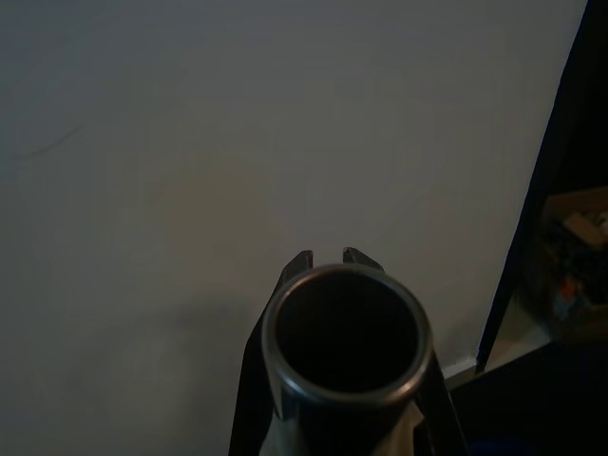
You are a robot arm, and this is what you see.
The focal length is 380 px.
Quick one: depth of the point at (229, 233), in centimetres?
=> 35.3 centimetres
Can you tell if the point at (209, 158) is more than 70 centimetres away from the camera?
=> no
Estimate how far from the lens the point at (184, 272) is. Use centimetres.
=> 36.4 centimetres
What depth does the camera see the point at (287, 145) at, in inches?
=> 12.4 inches
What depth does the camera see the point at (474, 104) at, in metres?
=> 0.349 metres
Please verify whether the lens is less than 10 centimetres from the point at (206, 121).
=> no
